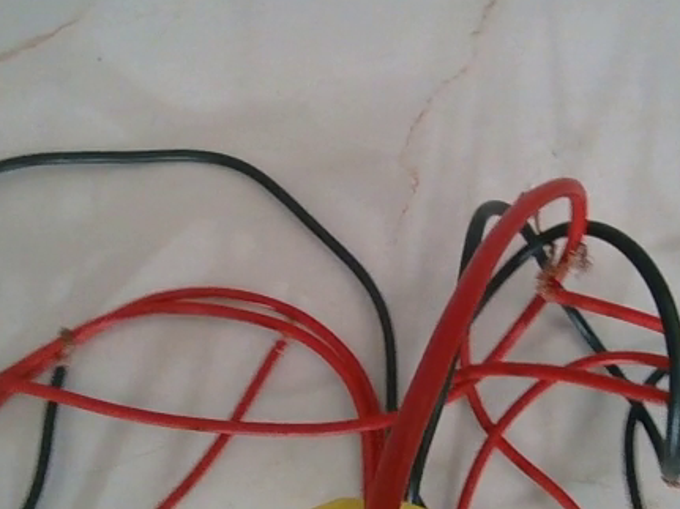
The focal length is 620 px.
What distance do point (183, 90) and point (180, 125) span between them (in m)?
0.01

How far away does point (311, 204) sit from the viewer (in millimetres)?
177

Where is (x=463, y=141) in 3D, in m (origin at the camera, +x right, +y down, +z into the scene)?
(0.036, -0.033, 0.185)

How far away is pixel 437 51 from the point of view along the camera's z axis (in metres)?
0.19

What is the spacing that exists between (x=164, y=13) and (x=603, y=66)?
0.13m

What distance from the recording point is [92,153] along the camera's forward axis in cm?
17.5

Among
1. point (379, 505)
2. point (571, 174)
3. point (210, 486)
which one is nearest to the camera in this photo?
point (379, 505)

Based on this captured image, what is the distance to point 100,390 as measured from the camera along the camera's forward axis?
0.16m

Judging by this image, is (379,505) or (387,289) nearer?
(379,505)

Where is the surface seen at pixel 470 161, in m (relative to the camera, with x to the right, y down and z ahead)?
(0.038, -0.027, 0.183)

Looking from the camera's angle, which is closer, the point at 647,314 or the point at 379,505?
the point at 379,505

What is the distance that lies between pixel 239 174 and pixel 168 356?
0.05m

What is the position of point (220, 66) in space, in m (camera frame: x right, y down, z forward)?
(-0.034, -0.054, 0.185)

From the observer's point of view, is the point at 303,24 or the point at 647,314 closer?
the point at 647,314

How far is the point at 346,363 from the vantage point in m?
0.17

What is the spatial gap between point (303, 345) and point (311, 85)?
76 mm

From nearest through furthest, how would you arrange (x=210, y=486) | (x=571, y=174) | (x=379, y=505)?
(x=379, y=505) → (x=210, y=486) → (x=571, y=174)

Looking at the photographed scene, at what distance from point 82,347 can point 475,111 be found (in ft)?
0.42

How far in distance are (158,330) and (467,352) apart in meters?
0.08

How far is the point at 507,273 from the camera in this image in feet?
0.57

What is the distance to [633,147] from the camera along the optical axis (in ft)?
0.62

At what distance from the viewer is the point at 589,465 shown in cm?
16.5

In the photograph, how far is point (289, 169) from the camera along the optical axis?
0.18 metres
